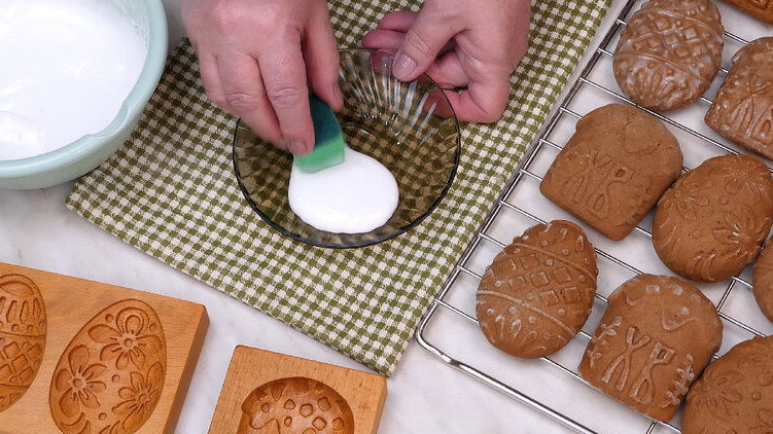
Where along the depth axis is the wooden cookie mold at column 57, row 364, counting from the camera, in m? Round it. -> 0.89 m
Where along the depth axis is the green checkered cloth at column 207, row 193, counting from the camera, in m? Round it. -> 0.96 m
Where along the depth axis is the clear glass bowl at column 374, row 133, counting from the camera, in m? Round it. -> 0.95 m
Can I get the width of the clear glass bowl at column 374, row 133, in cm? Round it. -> 14 cm
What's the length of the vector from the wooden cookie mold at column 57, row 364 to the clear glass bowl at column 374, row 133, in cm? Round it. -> 25 cm
